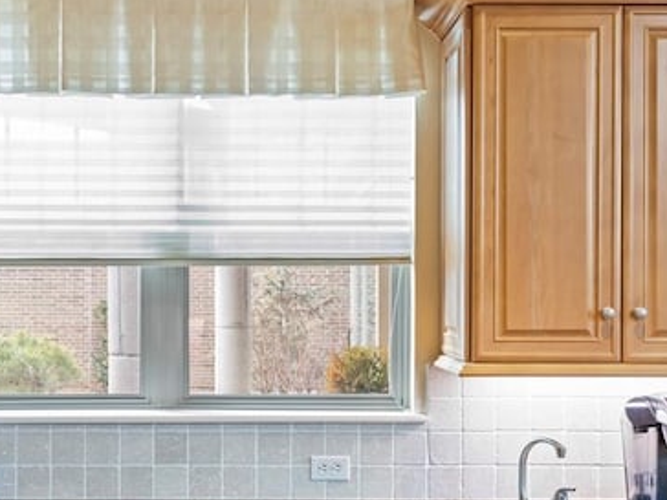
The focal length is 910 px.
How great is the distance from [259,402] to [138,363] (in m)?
0.40

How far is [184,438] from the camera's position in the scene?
2.68 metres

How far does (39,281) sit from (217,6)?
100cm

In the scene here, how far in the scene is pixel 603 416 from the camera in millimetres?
2766

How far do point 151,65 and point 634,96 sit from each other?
4.37ft

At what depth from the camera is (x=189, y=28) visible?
2659mm

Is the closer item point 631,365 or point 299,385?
point 631,365

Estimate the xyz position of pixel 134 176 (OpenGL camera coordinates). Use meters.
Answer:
(-0.60, 0.22, -2.70)

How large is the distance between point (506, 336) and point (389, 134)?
740 mm

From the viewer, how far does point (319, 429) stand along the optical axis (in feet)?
8.90

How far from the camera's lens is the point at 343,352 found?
2854 millimetres

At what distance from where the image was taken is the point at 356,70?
2.70 metres

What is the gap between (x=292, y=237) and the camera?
2739 mm

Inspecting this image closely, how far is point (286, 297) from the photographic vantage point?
112 inches

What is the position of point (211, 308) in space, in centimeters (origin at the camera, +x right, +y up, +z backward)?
(-38, -18, -283)

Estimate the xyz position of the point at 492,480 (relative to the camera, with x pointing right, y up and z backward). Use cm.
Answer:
(47, -69, -274)

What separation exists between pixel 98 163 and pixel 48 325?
0.54 meters

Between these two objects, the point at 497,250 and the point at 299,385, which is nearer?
the point at 497,250

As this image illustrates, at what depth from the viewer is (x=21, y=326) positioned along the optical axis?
2782mm

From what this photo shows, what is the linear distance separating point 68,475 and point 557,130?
5.59 feet
